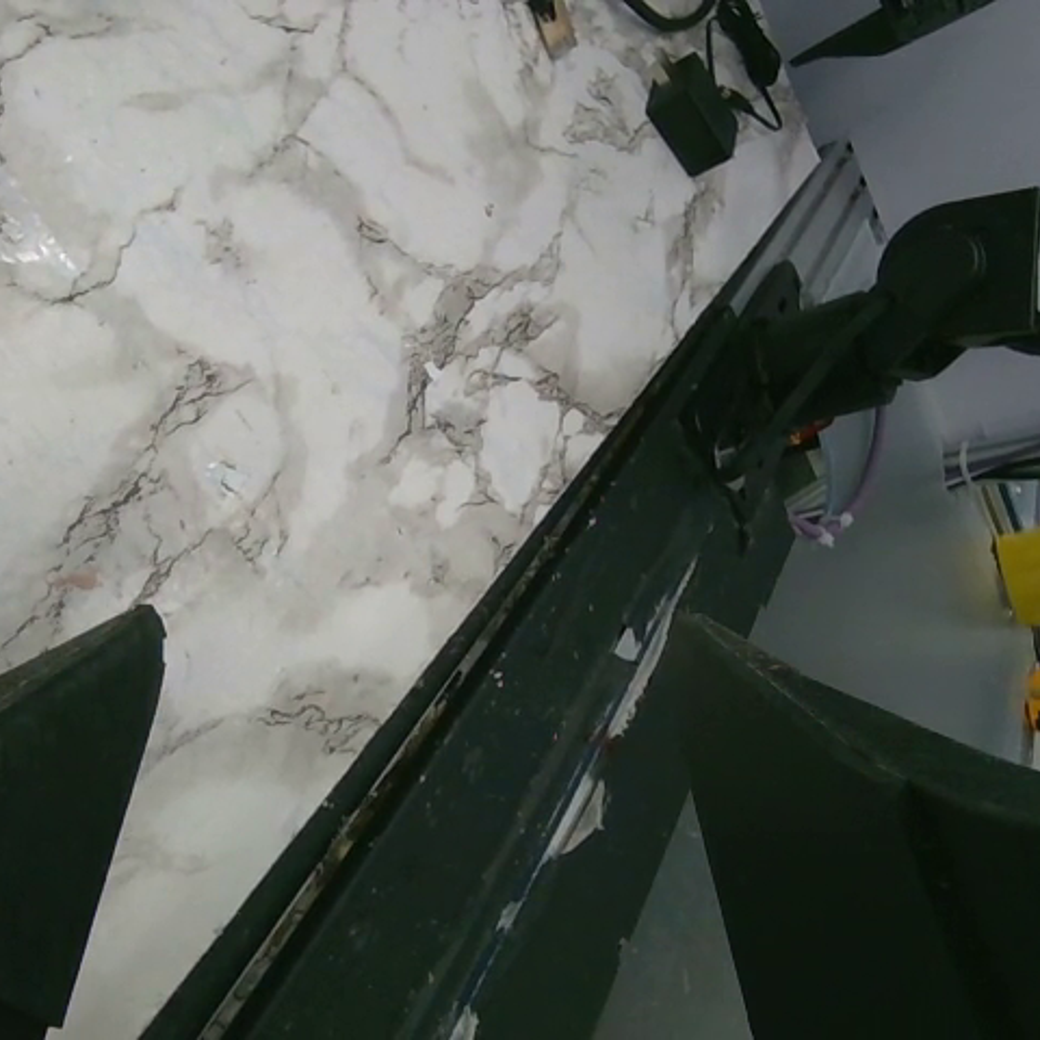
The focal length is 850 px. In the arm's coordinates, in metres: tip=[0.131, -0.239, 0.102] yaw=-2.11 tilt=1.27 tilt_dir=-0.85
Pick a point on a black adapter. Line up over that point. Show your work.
Black adapter: pixel (692, 118)
Going straight down, the gripper lands at: (168, 674)
Offset right in the image ≈ 0.250 m
Offset up in the image ≈ 0.302 m
Image right, in the arm's axes = (cos(yaw), sin(yaw)) = (cos(-2.11), sin(-2.11)) = (-0.513, -0.858)
Image up, in the arm's axes = (-sin(yaw), cos(yaw)) = (0.858, -0.513)
Move = offset right × image right + offset up × image up = 0.250 × (-0.513, -0.858) + 0.302 × (0.858, -0.513) = (0.131, -0.369) m
New position = tip + move = (0.131, -0.239) + (0.131, -0.369) = (0.262, -0.608) m
Distance to move = √(0.131² + (-0.369)²) = 0.392 m
Already lined up (within 0.02 m)? 0.392 ≥ 0.02, so no
